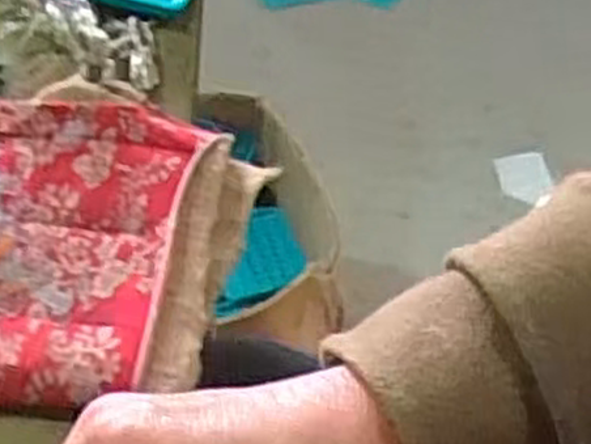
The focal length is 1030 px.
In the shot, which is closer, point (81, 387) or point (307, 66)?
point (81, 387)

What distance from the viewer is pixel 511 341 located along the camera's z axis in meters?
0.29

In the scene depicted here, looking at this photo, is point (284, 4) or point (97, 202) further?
point (284, 4)

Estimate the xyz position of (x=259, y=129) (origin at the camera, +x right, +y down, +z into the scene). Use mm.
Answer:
(-39, -100, 1120)

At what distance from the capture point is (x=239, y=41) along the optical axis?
146.5 centimetres

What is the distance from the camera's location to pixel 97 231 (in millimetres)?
465

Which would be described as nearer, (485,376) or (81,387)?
(485,376)

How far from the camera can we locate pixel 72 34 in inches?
20.84

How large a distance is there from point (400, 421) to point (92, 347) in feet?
0.60

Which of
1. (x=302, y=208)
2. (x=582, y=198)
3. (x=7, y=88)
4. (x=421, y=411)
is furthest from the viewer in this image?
(x=302, y=208)

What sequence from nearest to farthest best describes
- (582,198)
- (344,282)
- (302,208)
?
(582,198), (302,208), (344,282)

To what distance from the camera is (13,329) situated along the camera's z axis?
432 millimetres

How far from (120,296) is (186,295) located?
0.093 feet

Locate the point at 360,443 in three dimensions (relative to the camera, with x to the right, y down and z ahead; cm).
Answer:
(1.7, 5.9, 27.6)

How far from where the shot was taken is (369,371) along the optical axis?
0.951 ft

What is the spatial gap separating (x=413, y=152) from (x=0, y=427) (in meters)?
1.08

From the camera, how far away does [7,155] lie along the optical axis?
491 millimetres

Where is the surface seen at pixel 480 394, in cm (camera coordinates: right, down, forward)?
(5.1, 4.8, 28.8)

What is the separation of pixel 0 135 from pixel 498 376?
30.0 centimetres

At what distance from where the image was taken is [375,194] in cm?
137.3

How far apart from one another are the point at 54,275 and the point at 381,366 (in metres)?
0.21

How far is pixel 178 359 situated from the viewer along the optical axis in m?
0.42

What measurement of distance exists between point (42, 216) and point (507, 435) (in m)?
0.26
